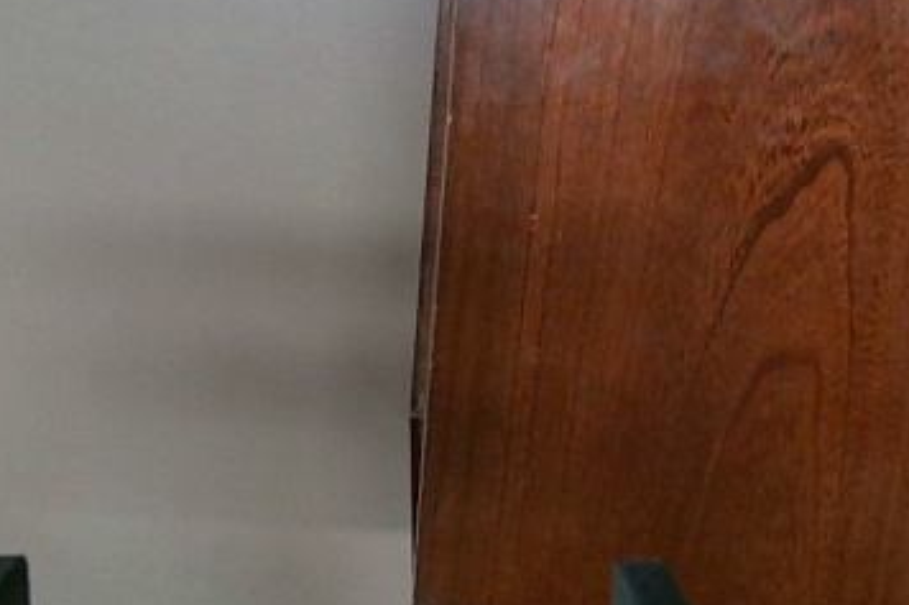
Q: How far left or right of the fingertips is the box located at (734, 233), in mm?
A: To line the gripper up with the box located at (734, 233), it needs to move 152 mm right.
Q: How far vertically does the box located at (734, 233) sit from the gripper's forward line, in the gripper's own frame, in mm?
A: In the tool frame, the box located at (734, 233)'s up/down displacement from the approach line is 35 mm up.
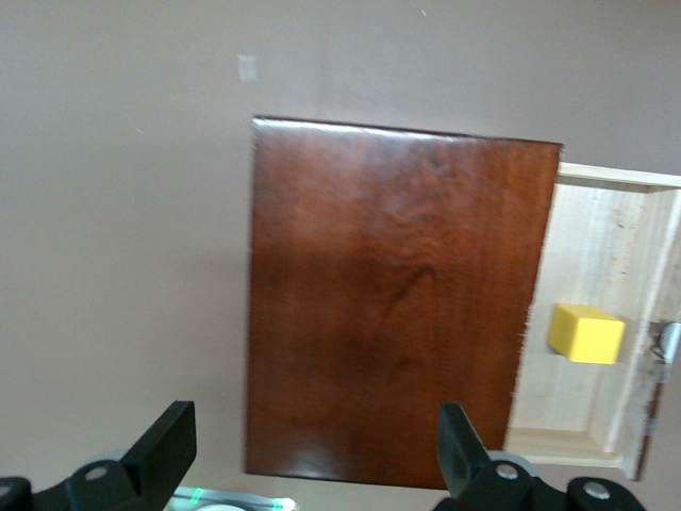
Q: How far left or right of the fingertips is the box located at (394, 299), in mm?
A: To line the gripper up with the box located at (394, 299), it needs to move 55 mm right.
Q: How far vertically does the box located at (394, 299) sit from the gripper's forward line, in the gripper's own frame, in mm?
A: In the tool frame, the box located at (394, 299)'s up/down displacement from the approach line is 9 mm up.
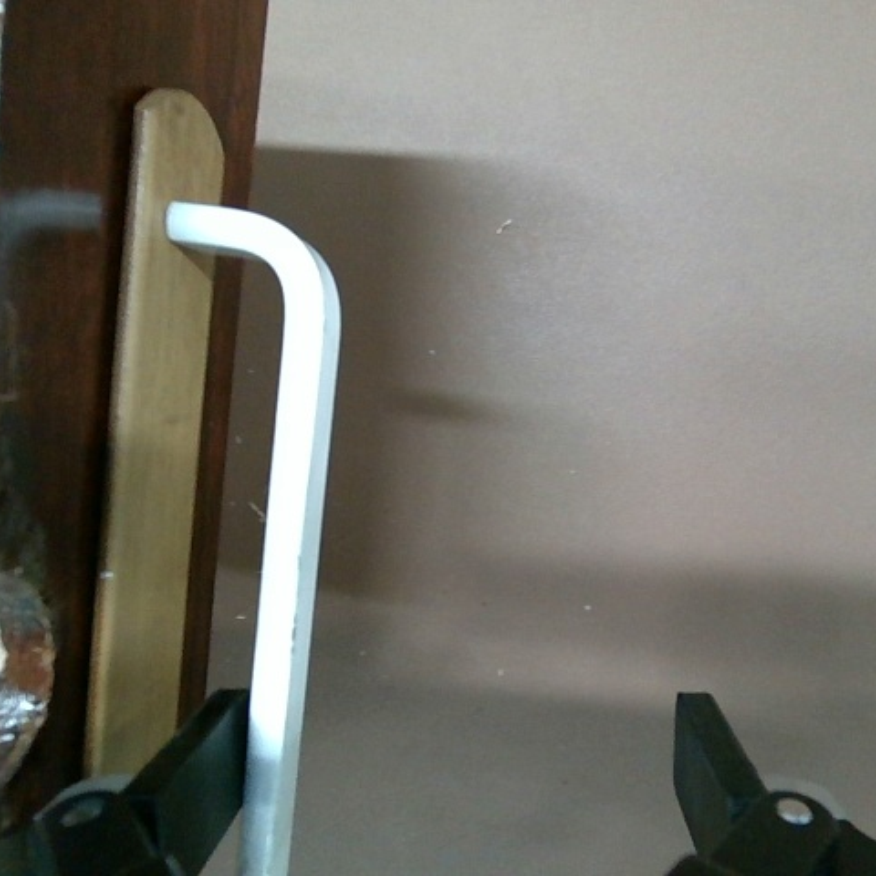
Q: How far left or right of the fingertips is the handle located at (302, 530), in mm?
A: To line the gripper up with the handle located at (302, 530), it needs to move 29 mm left.
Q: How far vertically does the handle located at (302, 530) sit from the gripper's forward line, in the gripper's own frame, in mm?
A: In the tool frame, the handle located at (302, 530)'s up/down displacement from the approach line is 49 mm up.
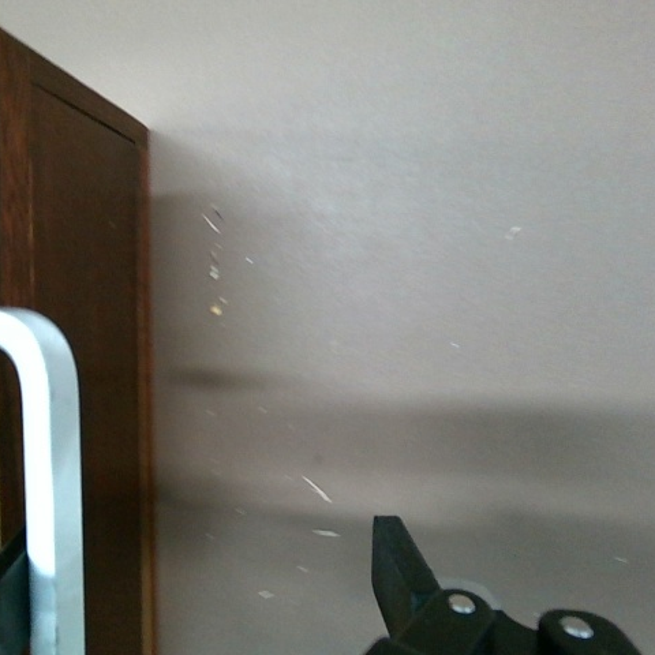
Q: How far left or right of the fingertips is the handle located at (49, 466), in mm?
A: To line the gripper up with the handle located at (49, 466), it needs to move 37 mm left.
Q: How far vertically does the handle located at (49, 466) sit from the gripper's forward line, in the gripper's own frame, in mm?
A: In the tool frame, the handle located at (49, 466)'s up/down displacement from the approach line is 35 mm up.
